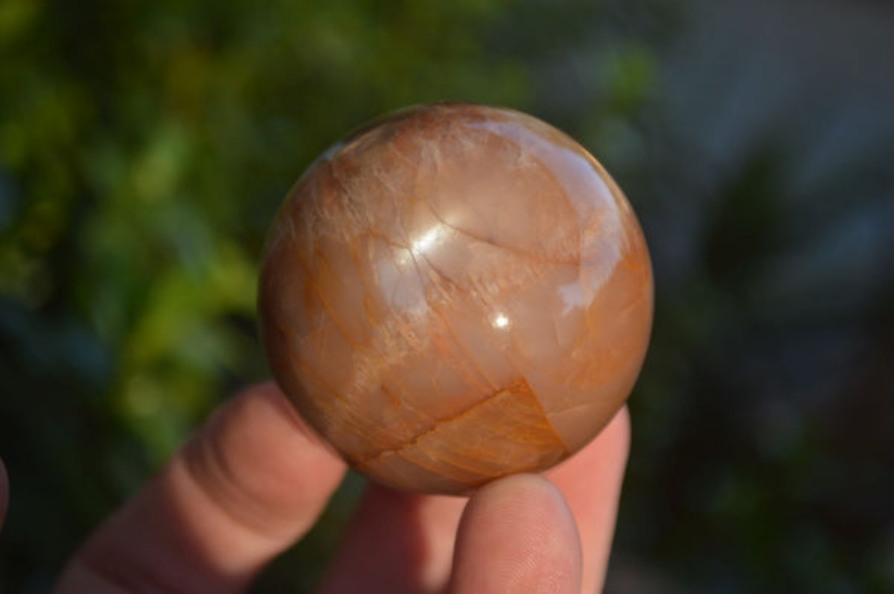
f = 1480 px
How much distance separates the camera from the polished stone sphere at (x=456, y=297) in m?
The polished stone sphere at (x=456, y=297) sits about 0.195 meters away.
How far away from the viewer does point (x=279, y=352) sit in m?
It's roughly 0.208 meters from the lens.
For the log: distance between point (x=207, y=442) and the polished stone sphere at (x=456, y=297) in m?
I'd say 0.072 meters.
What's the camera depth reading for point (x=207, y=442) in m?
0.249 meters, roughly.
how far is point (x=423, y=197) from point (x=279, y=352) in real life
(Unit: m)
That's roughly 0.031 meters.
